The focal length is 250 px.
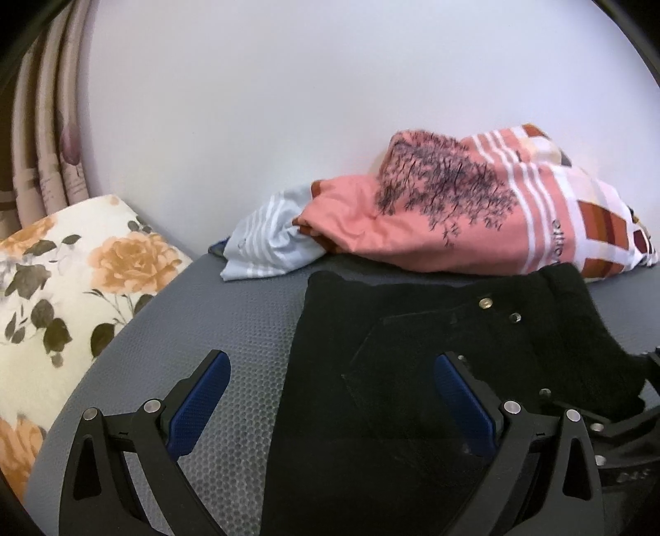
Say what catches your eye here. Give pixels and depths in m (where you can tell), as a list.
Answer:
- floral cushion (61,288)
- white wall (288,102): 0.344 m

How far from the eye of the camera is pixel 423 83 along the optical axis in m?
0.292

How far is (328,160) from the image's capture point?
39.2 centimetres

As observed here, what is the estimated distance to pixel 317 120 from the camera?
35.6 centimetres

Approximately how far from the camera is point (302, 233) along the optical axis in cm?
31.5

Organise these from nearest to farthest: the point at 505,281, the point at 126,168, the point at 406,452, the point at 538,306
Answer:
the point at 406,452
the point at 538,306
the point at 505,281
the point at 126,168

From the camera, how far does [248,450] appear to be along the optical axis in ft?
0.445

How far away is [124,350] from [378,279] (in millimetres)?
321

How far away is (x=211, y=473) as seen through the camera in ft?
0.387

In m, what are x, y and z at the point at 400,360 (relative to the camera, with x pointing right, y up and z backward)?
(0.045, -0.053, -0.155)

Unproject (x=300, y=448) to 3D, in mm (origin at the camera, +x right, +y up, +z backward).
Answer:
(-16, -90, -112)

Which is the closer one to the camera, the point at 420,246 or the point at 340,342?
the point at 340,342

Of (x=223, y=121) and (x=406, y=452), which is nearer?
(x=406, y=452)

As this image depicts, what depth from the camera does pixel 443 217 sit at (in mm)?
248

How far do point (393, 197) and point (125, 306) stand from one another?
399 millimetres

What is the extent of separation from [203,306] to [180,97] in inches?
16.83

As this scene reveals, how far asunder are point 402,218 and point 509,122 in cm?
29.6

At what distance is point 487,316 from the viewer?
0.168m
